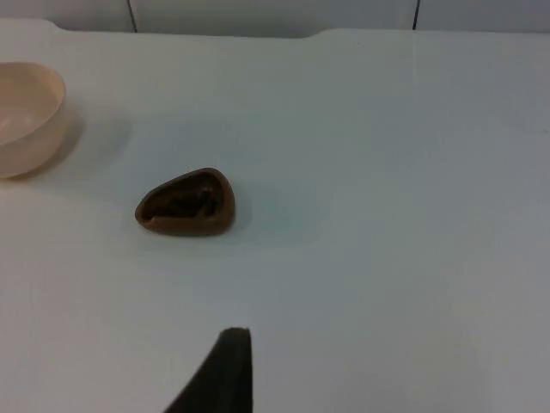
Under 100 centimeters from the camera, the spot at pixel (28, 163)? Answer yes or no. yes
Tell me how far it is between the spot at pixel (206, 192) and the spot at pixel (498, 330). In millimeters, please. 286 millimeters
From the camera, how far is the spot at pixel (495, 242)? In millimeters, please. 481 millimeters
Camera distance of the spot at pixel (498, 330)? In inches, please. 16.6 inches
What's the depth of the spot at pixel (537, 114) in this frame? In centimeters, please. 59.6 centimeters
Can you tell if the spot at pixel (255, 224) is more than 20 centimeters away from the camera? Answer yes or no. yes
